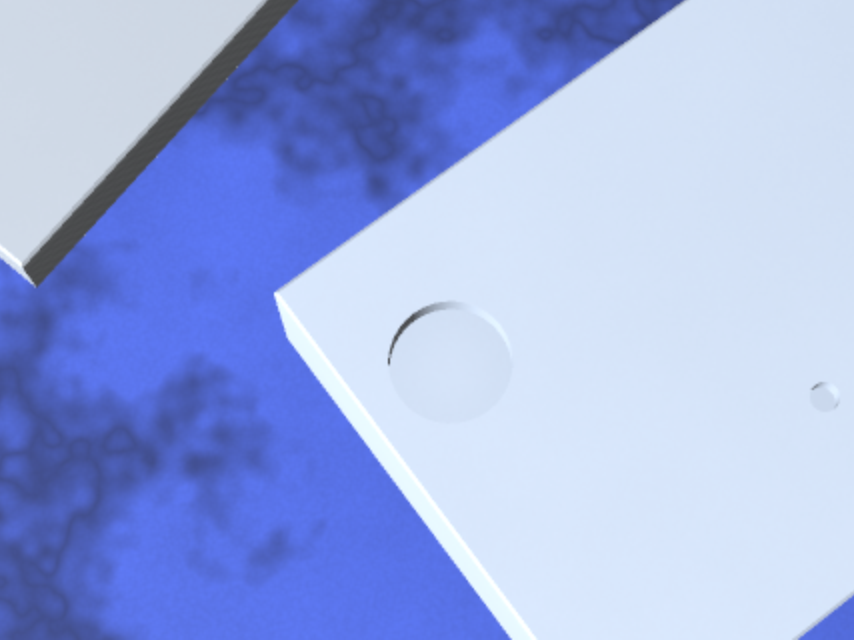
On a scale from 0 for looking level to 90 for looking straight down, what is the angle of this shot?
roughly 78 deg
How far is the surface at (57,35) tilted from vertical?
roughly 90 deg
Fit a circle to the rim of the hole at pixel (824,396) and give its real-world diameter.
roughly 4 mm
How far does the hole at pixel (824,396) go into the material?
roughly 4 mm
